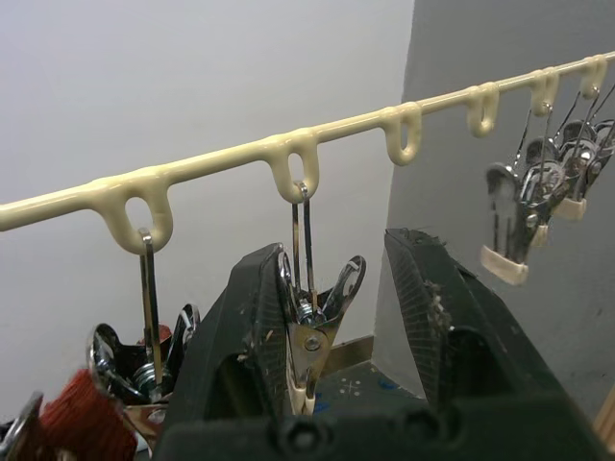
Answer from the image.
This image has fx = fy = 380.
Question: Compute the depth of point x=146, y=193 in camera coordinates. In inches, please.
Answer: Approx. 3.8 in

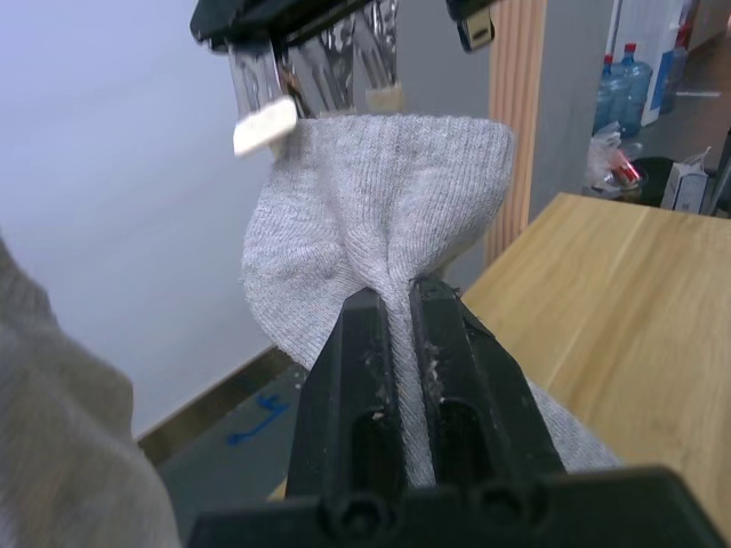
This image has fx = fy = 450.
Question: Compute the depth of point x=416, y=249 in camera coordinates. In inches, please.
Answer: Approx. 4.1 in

